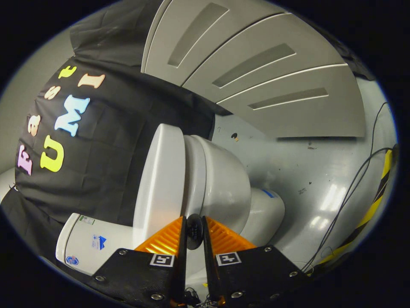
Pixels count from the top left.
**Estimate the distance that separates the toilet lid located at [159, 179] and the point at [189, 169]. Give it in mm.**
They're about 44 millimetres apart.

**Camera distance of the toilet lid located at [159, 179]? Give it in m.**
Approximately 0.144 metres.

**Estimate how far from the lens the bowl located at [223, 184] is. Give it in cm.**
The camera is 17.8 centimetres from the bowl located at [223, 184].

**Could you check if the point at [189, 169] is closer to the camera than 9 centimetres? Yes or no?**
no

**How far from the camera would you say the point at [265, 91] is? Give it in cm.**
24.7 centimetres or so.

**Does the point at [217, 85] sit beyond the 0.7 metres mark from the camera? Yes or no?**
no

